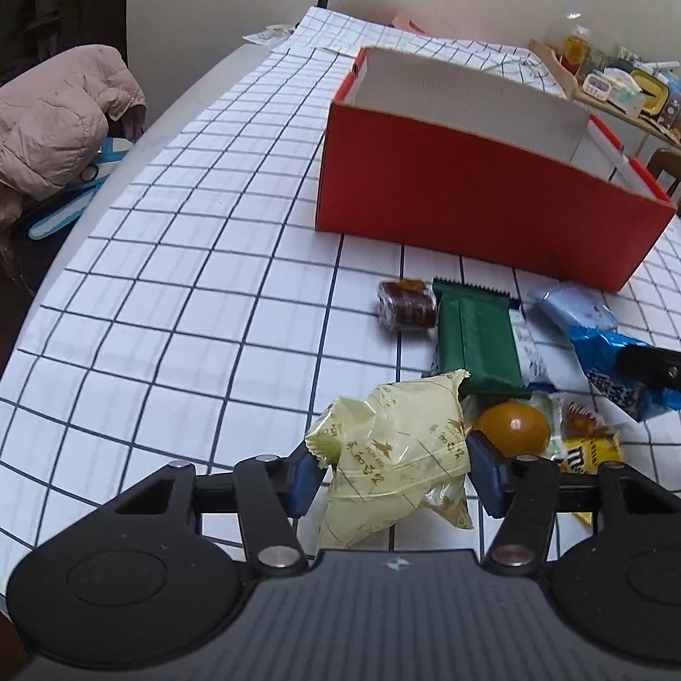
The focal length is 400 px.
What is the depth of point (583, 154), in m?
0.396
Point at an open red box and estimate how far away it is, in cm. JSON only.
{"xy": [485, 212], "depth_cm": 27.4}
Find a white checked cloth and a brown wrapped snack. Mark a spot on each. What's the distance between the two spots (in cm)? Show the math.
White checked cloth: pixel (187, 286), depth ≈ 24.0 cm
Brown wrapped snack: pixel (406, 305), depth ≈ 23.4 cm
Offset in the image plane ≈ 14.7 cm
Depth offset = 24.0 - 23.4 = 0.6 cm
Straight-line distance = √(offset in the image plane² + depth offset²) = √(14.7² + 0.6²) = 14.7 cm
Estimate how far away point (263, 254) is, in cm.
27.0
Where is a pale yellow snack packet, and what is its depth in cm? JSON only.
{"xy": [395, 462], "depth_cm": 12.8}
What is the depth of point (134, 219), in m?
0.265
